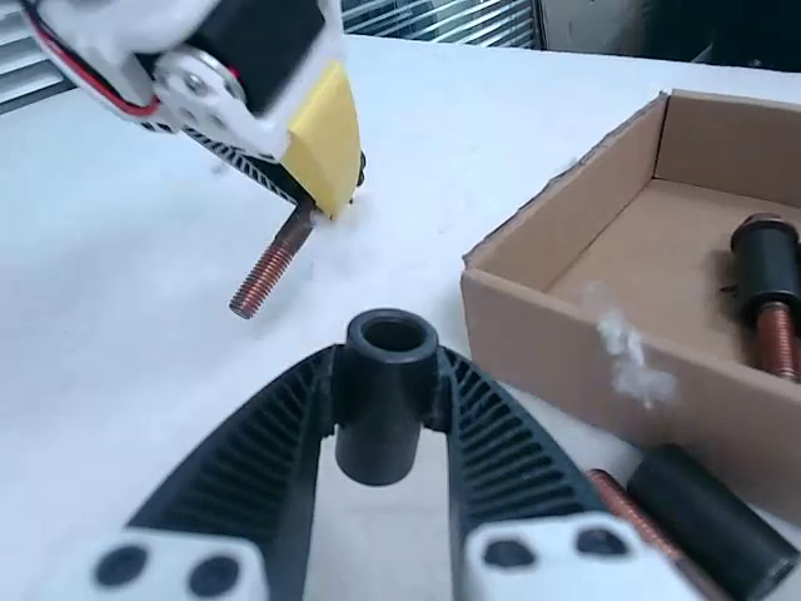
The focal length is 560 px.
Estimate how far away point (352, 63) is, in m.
0.573
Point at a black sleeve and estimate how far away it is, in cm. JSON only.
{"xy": [382, 432], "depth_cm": 11.9}
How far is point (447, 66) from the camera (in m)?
0.513
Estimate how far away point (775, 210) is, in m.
0.239
